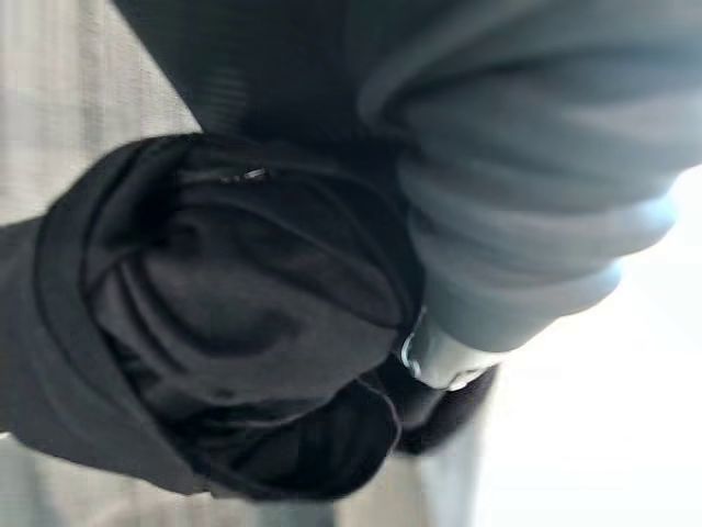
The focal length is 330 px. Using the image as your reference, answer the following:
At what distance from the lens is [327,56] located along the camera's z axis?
73 millimetres

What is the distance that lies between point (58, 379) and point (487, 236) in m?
0.110

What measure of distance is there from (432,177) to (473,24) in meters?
0.024

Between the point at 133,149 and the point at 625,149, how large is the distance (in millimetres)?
96

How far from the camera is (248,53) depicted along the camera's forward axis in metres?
0.075

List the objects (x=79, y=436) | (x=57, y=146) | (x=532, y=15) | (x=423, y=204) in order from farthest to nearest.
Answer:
(x=57, y=146), (x=79, y=436), (x=423, y=204), (x=532, y=15)

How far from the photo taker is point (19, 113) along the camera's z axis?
1.580 ft

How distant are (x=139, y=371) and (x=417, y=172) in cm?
7.5

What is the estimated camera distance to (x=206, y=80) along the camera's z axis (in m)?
0.083

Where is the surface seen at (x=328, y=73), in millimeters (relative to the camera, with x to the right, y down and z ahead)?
(-7, -44, 74)

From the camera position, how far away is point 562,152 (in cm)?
4.8

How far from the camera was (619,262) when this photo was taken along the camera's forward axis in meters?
0.065

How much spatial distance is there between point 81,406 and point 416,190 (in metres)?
0.102

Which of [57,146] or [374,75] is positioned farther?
[57,146]

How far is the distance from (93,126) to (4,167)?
0.433 ft

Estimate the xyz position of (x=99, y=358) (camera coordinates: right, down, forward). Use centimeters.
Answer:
(-6.0, 1.9, 7.6)

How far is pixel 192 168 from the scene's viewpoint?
0.077 meters

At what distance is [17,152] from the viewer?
1.580 ft

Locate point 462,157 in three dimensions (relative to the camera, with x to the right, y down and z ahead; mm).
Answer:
(17, -19, 55)

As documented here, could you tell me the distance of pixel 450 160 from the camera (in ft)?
0.187

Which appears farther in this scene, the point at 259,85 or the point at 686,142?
the point at 259,85

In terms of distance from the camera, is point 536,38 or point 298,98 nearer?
point 536,38

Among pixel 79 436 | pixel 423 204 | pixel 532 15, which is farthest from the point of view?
pixel 79 436
